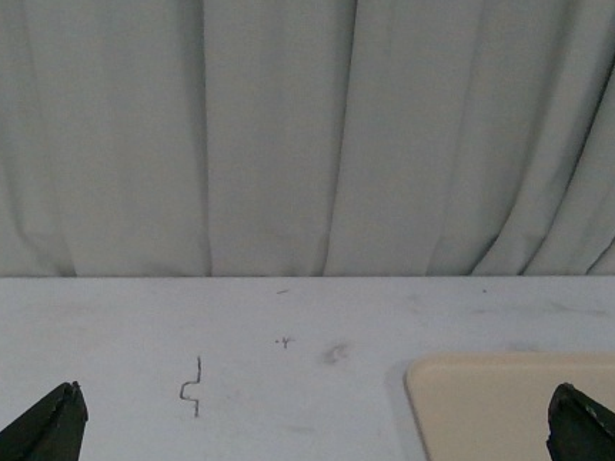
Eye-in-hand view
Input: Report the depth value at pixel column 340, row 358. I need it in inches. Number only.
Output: 20
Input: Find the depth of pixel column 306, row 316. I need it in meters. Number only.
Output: 0.55
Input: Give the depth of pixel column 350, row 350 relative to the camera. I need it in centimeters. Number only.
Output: 51
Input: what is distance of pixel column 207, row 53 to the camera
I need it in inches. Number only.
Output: 18
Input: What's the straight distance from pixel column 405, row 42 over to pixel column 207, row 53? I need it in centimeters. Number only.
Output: 16
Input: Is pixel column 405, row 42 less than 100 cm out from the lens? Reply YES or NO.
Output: YES.
